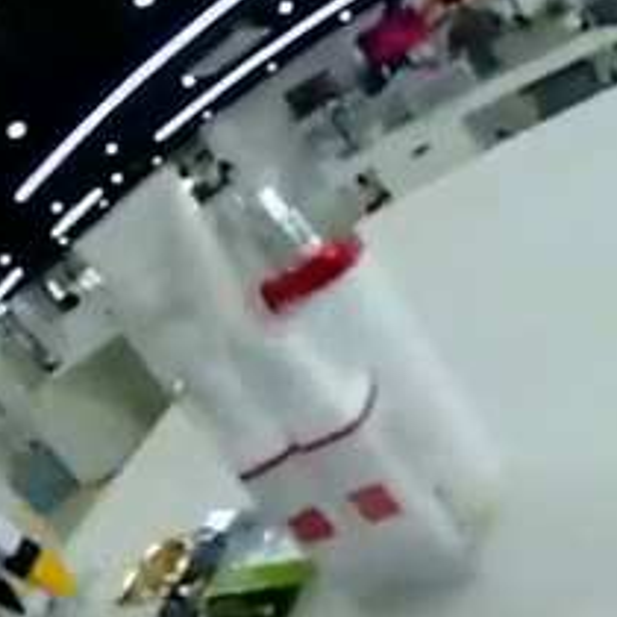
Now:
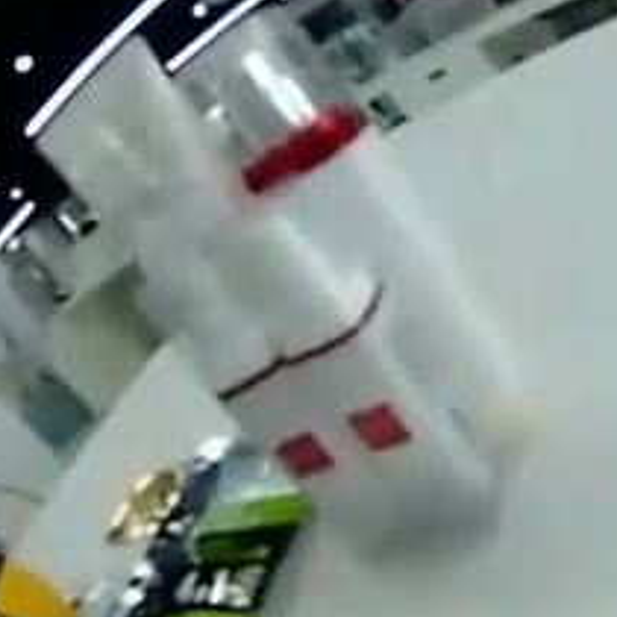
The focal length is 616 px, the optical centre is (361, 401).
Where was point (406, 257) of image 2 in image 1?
[398, 360]
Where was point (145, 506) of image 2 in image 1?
[154, 572]
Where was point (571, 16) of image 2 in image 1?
[551, 90]
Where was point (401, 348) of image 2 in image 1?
[392, 437]
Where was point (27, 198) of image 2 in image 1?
[16, 264]
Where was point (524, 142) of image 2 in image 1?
[501, 230]
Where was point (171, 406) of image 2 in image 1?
[173, 480]
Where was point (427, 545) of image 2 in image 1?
[414, 600]
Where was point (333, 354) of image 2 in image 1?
[336, 443]
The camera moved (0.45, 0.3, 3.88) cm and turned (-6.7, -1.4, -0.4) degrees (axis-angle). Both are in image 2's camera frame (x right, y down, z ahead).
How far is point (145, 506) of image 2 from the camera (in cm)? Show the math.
Same point in image 1: (154, 572)
Lens distortion: too large to triangulate
Estimated depth ~ 37.2 cm
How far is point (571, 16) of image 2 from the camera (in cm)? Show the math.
Same point in image 1: (551, 90)
Lens distortion: too large to triangulate
Estimated depth ~ 240.4 cm
